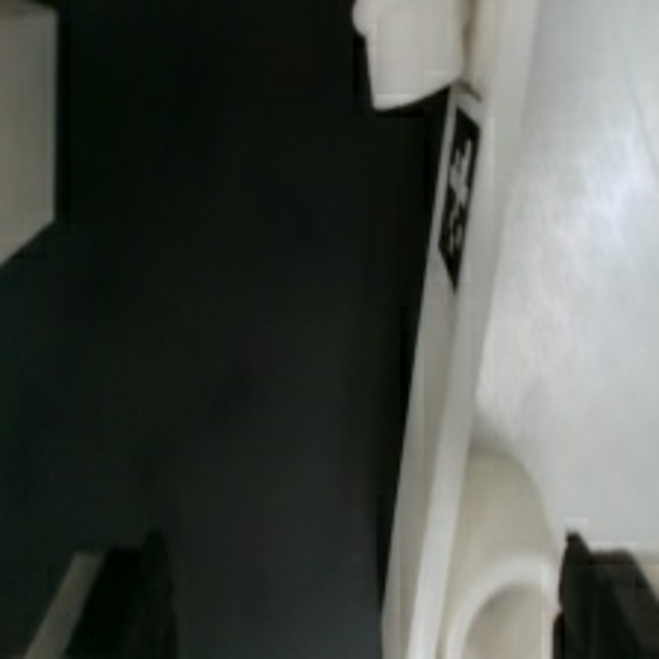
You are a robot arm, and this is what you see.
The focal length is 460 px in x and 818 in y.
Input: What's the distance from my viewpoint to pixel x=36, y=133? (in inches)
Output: Depth: 4.4 in.
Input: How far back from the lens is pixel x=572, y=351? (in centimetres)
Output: The depth is 12.7 cm.
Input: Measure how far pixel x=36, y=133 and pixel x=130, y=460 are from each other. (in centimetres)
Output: Estimated: 5.6 cm.
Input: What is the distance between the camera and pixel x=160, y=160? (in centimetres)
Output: It's about 12.0 cm away.
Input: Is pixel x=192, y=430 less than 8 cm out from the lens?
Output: nope
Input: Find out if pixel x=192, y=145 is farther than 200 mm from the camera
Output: nope
